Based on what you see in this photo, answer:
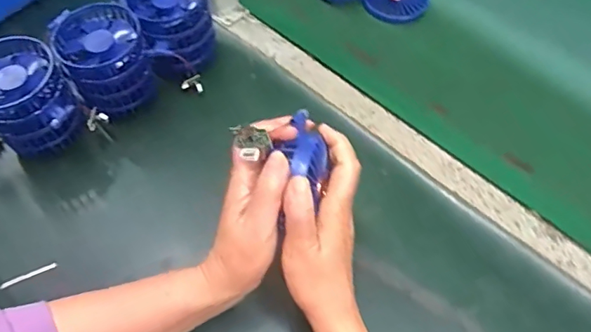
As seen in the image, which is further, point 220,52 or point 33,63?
point 220,52

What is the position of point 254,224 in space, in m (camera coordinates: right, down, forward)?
(-0.031, 0.043, 0.378)

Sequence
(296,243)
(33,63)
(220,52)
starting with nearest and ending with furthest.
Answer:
1. (296,243)
2. (33,63)
3. (220,52)

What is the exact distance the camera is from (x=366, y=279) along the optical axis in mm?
514

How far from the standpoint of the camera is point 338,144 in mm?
407

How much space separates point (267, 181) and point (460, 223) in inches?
9.46

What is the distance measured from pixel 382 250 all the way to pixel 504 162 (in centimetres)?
25.2

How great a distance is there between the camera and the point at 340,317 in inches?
14.80

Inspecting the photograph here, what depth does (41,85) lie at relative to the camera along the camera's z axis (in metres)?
0.499

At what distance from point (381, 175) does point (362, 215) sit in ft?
0.151

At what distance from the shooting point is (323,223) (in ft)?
1.259

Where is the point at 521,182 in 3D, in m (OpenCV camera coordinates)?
(0.285, 0.020, 0.656)

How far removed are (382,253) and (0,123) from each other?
1.322 feet

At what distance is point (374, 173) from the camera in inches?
20.95

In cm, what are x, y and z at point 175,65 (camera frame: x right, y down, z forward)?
(-13.6, -11.3, 56.4)

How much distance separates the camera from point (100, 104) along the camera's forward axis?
53.1 cm

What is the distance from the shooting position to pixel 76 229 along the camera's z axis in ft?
1.971

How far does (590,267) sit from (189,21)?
474 mm

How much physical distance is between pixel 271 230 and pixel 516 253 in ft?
0.881

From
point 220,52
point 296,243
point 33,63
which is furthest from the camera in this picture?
point 220,52

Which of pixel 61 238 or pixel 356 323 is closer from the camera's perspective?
pixel 356 323

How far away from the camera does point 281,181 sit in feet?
1.219

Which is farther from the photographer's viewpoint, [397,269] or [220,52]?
[220,52]
